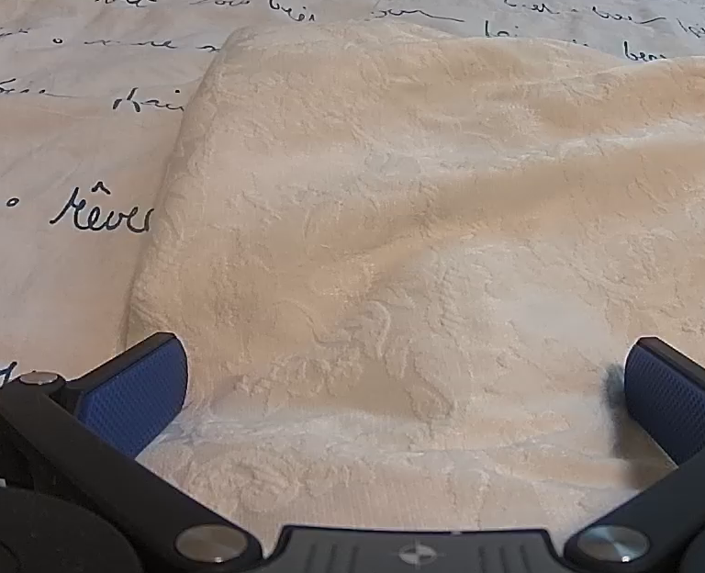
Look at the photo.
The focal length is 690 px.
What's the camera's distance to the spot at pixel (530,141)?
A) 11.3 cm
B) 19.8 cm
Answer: B
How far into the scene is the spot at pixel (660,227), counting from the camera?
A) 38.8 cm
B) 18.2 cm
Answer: B
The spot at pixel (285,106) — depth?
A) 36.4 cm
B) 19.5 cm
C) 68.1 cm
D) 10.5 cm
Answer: B
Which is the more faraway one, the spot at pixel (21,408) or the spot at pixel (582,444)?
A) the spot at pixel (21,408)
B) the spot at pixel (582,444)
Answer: B
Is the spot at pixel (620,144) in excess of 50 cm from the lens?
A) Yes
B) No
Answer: B
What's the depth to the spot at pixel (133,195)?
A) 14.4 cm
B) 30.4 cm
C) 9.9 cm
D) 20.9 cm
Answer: D
